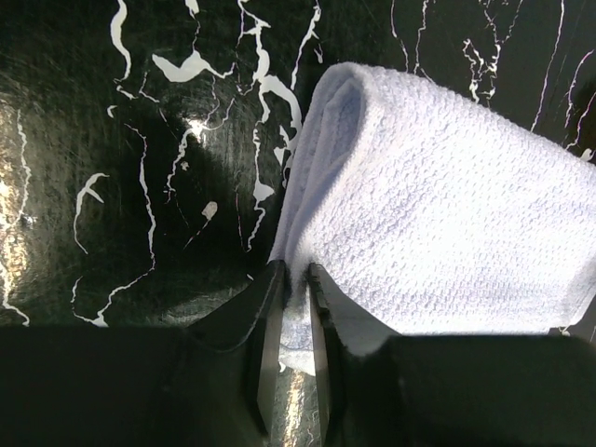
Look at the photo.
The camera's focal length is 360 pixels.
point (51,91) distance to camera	10.0 cm
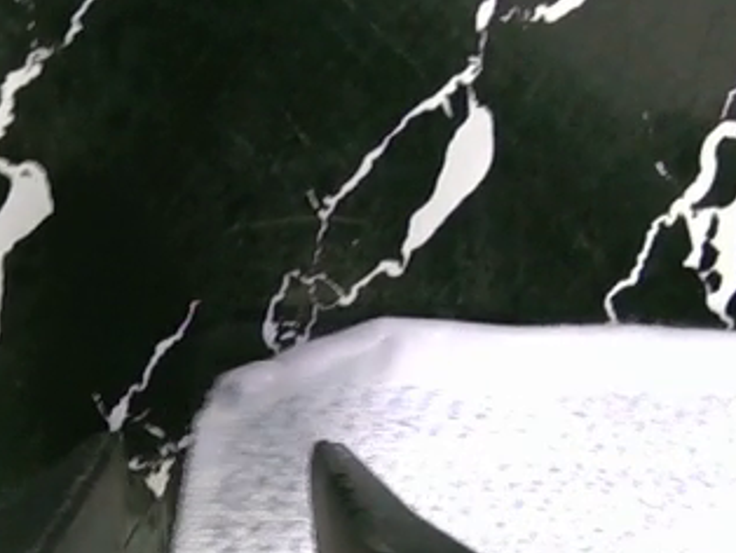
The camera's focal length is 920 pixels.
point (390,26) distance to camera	14.8 cm
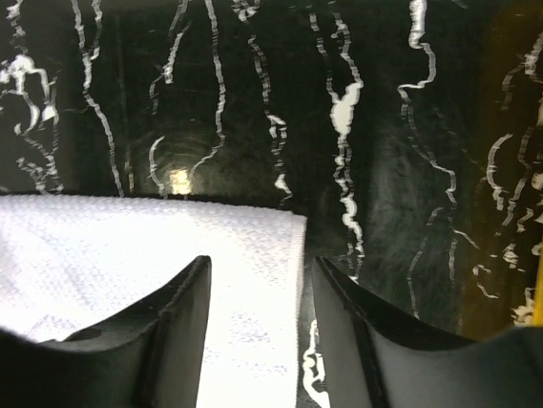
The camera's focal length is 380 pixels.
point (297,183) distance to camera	21.5 cm
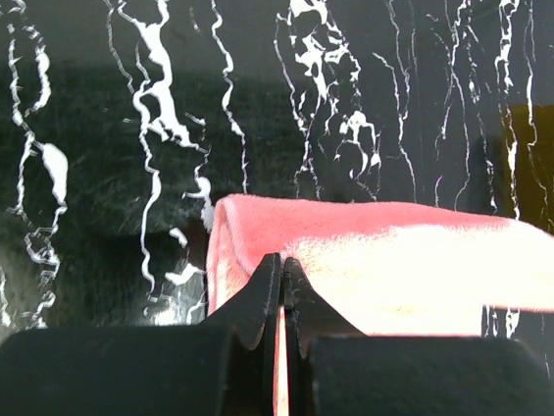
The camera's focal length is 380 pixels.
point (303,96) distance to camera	24.1 cm
